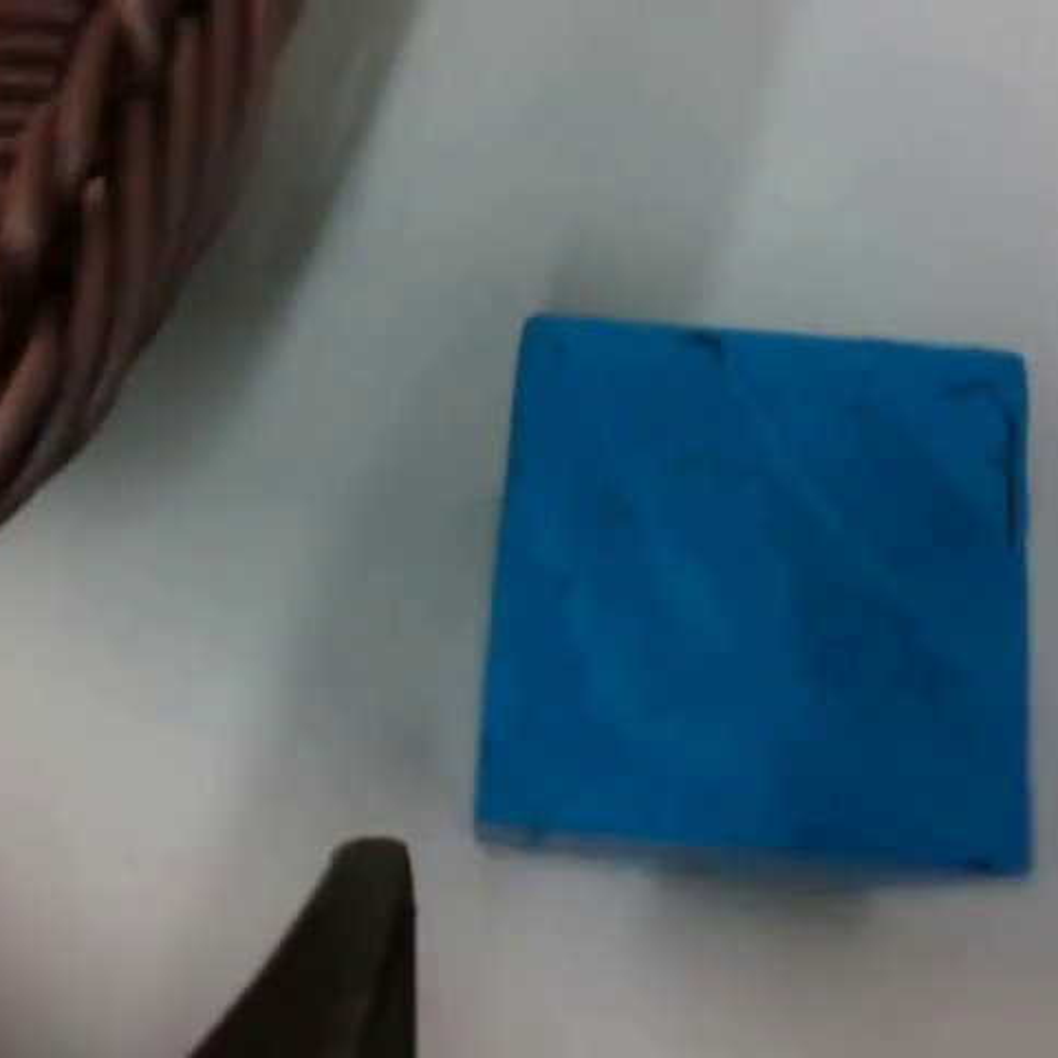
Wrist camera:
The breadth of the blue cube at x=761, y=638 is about 4.7 centimeters.
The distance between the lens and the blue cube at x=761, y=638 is 11.9 centimeters.
